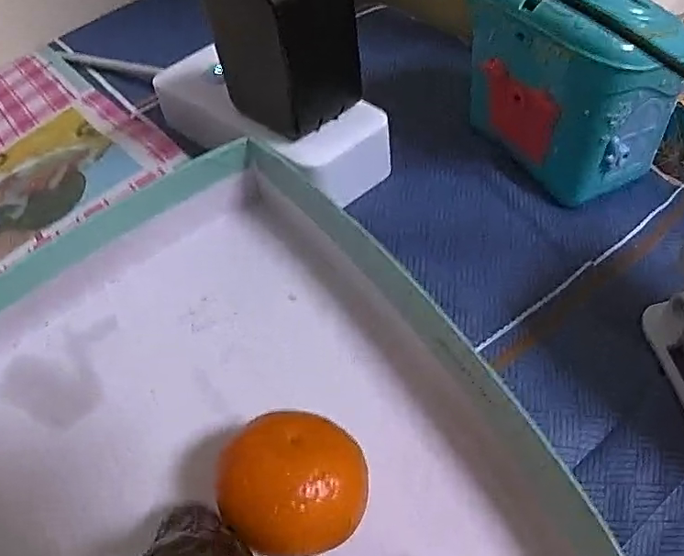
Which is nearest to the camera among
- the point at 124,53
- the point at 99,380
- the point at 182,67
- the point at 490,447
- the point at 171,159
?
the point at 490,447

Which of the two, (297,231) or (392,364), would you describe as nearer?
(392,364)

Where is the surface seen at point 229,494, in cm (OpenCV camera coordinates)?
(-2.6, 5.2, 12.6)

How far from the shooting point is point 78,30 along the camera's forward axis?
38.3 cm

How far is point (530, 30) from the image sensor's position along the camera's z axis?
19.0 cm

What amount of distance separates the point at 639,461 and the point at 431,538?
0.074 m

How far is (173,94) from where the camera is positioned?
0.820ft

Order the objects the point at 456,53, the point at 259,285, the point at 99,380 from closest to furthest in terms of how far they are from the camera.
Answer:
the point at 99,380 → the point at 259,285 → the point at 456,53

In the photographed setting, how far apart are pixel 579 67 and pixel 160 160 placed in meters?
0.177

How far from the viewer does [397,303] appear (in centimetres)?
17.0

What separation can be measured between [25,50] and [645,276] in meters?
0.430

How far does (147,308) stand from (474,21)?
17.8cm

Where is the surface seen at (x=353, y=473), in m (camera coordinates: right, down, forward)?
(0.004, 0.046, 0.129)

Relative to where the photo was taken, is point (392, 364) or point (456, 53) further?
point (456, 53)

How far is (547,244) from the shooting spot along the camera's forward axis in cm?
21.5

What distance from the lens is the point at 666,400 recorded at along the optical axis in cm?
17.1

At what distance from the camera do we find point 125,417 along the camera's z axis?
16.6cm

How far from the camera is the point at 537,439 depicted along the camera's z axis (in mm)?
133

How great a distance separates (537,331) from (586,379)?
0.023 meters

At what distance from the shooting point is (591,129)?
0.649ft

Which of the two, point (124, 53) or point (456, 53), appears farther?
point (124, 53)

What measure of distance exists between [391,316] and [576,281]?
3.18 inches

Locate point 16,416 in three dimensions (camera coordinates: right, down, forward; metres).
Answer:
(-0.112, 0.044, 0.167)
